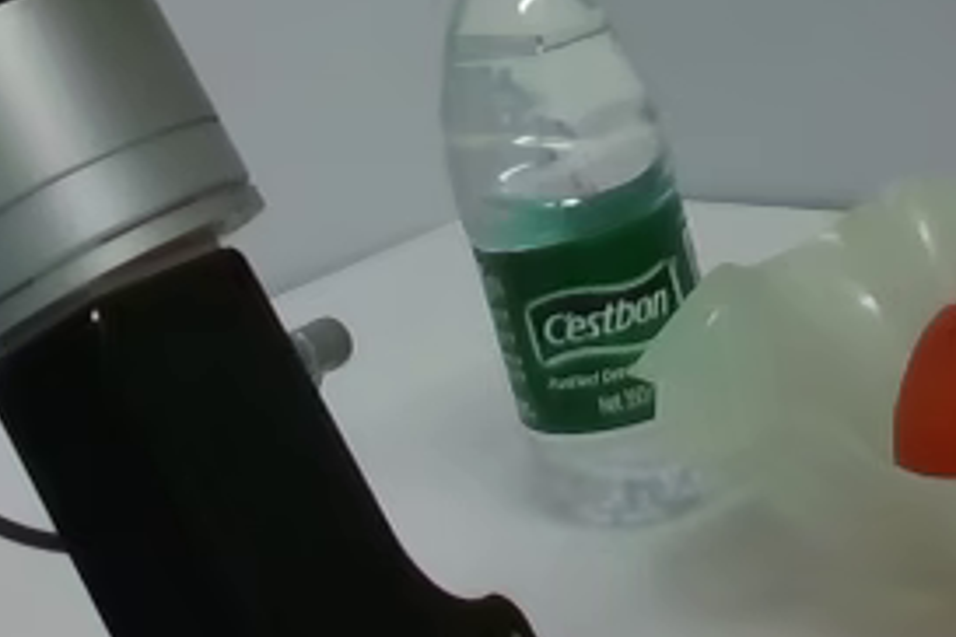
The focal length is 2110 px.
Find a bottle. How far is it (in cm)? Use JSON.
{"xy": [572, 218], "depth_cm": 55.9}
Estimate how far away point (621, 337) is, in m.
0.560
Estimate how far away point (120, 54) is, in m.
0.329
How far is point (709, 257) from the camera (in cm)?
80.9
